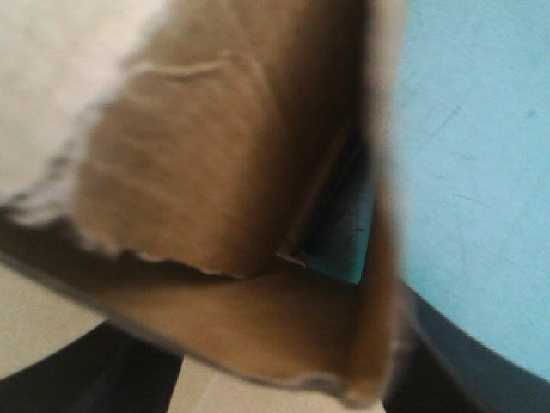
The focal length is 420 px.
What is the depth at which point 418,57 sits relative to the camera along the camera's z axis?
0.238 metres

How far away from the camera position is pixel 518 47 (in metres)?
0.229

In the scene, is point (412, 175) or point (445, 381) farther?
point (412, 175)

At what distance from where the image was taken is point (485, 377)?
0.070 meters

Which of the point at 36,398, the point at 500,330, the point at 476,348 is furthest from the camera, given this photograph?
the point at 500,330

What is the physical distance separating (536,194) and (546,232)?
0.020m

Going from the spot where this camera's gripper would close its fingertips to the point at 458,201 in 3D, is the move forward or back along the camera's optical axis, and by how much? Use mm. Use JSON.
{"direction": "forward", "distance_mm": 102}

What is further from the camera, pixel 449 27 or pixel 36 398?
pixel 449 27

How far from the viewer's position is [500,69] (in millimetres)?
229

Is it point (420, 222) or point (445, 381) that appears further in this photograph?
point (420, 222)

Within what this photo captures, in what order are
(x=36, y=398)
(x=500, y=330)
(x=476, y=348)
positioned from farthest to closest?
1. (x=500, y=330)
2. (x=476, y=348)
3. (x=36, y=398)

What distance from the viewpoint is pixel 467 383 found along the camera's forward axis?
0.068 m

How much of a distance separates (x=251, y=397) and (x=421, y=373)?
17.1 centimetres

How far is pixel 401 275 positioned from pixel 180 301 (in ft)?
0.479

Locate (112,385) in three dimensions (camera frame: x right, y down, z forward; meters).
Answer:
(-0.026, 0.031, 0.068)

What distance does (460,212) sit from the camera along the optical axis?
0.733ft

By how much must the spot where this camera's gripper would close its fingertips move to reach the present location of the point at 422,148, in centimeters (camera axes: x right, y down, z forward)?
(7.9, -5.3, 10.9)

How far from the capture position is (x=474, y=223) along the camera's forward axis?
22.2 cm

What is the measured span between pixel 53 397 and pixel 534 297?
0.728 ft

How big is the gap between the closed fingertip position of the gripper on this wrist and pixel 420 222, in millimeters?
129

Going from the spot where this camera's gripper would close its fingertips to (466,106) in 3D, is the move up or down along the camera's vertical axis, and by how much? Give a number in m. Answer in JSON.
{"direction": "up", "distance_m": 0.075}

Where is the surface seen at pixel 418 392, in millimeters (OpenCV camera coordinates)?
(28, 40, 84)

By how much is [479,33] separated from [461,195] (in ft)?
0.294

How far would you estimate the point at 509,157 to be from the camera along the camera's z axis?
0.731 ft

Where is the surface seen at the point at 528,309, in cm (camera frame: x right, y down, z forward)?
(12.6, 6.1, 21.2)

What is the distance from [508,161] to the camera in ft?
0.730
